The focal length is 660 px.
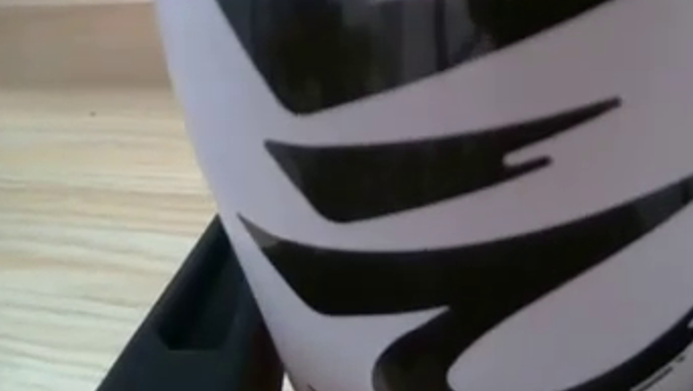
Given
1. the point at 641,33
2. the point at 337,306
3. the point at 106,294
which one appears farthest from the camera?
the point at 106,294

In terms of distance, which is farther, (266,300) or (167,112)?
(167,112)

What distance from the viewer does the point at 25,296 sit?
27.9 centimetres

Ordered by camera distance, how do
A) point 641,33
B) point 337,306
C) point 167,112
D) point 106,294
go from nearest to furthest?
1. point 641,33
2. point 337,306
3. point 106,294
4. point 167,112

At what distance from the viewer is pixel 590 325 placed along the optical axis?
0.063 meters

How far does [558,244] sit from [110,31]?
0.491 m

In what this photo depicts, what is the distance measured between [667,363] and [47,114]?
400 mm

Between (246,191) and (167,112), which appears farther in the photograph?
(167,112)

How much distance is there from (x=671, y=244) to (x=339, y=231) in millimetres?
30

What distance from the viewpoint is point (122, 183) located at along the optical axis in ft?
1.085

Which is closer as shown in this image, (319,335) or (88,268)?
(319,335)

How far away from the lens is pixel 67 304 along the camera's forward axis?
0.884 ft

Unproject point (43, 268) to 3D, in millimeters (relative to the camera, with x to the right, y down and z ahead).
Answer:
(-124, 30, 291)

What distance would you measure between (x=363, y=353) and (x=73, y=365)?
20.1cm

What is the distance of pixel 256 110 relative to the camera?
60 mm

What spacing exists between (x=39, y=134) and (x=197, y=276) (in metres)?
0.332

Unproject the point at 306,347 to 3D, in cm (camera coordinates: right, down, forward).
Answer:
(-0.4, 1.7, 7.7)

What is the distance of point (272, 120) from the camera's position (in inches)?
2.32

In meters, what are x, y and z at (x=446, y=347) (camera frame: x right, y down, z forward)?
(0.010, 0.015, 0.066)

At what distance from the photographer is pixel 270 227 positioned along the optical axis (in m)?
0.067

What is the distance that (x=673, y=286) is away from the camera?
0.200 feet

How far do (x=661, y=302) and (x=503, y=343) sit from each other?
0.016 m

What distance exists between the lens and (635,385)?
0.228 feet
